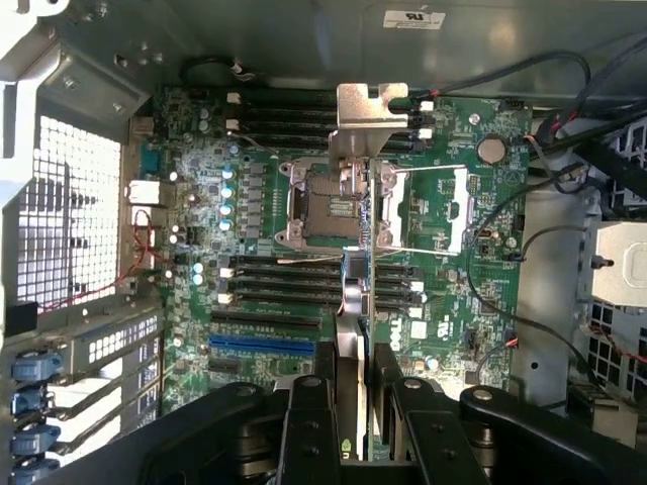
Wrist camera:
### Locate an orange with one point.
I can't spot any orange.

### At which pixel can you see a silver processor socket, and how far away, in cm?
(x=318, y=202), 31.7 cm

